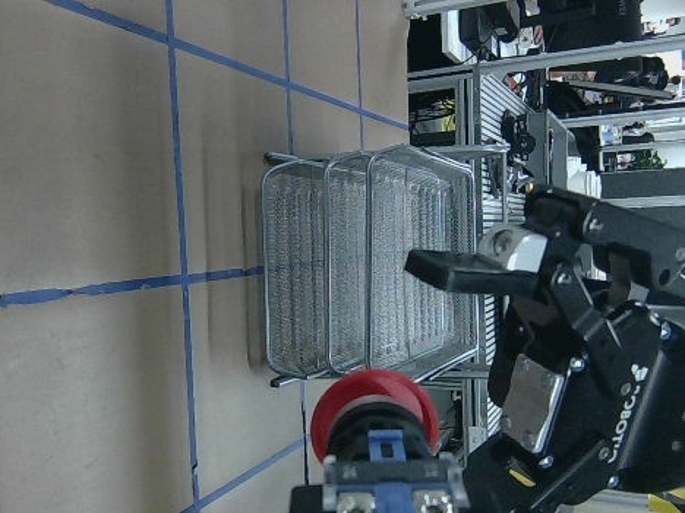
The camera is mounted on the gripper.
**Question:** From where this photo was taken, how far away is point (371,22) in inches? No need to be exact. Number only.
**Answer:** 45

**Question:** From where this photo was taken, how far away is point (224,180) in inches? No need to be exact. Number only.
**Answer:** 30

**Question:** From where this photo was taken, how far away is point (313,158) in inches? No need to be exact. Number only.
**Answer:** 32

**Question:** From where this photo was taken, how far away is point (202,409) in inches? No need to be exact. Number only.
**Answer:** 28

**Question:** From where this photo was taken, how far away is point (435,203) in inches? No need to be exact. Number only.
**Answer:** 38

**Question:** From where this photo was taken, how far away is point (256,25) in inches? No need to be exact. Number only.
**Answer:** 33

